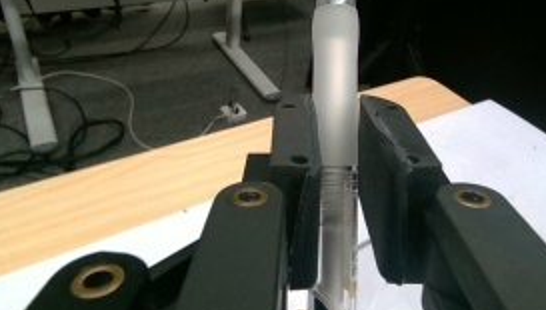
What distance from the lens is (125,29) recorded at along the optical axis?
185.8cm

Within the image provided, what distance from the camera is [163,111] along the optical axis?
1.468 metres

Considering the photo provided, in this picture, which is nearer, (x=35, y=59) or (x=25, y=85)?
(x=25, y=85)

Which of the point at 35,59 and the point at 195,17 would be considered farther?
the point at 195,17

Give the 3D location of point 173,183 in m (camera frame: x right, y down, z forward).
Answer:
(-0.087, 0.024, 0.390)

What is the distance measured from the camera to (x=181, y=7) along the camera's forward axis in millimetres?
2088

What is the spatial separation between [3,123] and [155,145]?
44.9cm

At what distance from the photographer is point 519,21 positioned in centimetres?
96.1

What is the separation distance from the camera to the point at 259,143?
44.1 centimetres

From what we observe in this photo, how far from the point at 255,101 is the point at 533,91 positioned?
90.2cm

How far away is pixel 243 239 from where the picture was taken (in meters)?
0.063

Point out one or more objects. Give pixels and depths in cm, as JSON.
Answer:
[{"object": "pen", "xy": [337, 91], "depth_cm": 9.2}]

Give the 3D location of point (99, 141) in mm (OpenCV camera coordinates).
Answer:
(-515, -44, 1335)

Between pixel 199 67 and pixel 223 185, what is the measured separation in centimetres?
137.3

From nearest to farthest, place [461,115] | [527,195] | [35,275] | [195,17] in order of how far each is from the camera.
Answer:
1. [35,275]
2. [527,195]
3. [461,115]
4. [195,17]

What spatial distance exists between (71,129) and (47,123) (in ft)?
0.215

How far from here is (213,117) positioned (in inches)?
57.86

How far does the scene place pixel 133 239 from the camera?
32.0 cm
